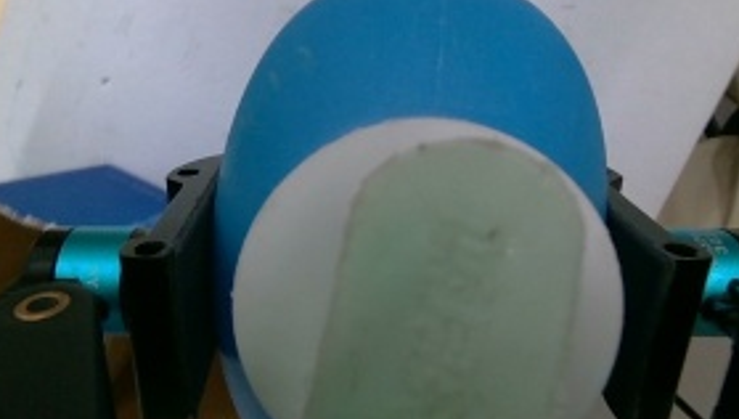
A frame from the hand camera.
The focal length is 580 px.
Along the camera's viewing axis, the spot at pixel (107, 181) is 38.8 cm out.
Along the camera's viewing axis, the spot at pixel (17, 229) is 34.4 cm out.
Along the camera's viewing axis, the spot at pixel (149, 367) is 8.0 cm out.
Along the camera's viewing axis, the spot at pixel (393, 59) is 7.9 cm out.
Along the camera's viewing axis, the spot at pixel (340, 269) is 6.2 cm out.
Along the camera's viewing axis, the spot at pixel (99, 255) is 8.2 cm out.
